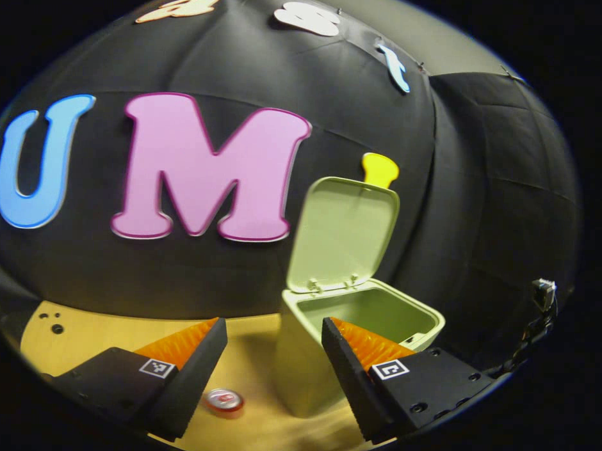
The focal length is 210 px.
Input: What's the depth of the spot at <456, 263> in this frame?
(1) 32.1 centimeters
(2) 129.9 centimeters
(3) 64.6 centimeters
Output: (3)
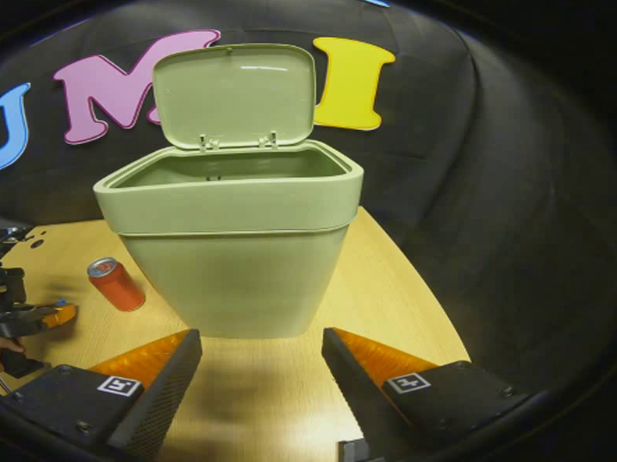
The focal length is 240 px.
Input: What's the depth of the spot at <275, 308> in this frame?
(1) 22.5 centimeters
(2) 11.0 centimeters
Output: (1)
